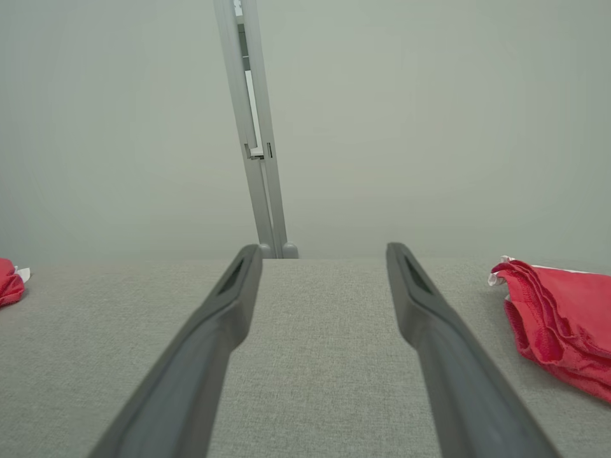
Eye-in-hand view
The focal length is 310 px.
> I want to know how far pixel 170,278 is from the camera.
47.0 cm
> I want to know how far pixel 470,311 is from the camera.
34.1 cm
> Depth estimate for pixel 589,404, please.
22.9 cm
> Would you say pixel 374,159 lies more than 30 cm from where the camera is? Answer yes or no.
yes
